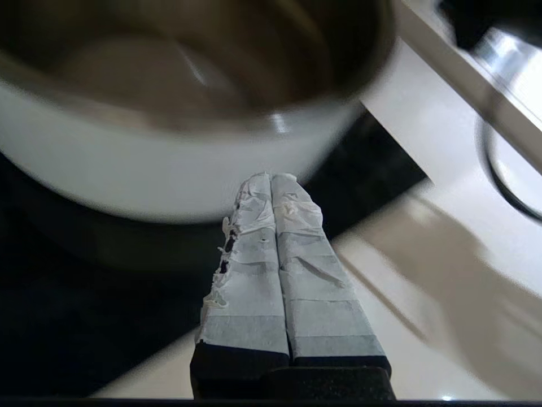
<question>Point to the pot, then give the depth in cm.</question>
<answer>column 114, row 164, 19.2 cm</answer>
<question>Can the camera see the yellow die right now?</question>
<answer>No.</answer>
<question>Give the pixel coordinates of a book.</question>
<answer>Not found.</answer>
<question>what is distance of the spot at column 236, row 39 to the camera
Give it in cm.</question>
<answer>Roughly 37.1 cm.</answer>
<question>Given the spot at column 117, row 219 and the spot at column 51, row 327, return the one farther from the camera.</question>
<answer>The spot at column 117, row 219.</answer>
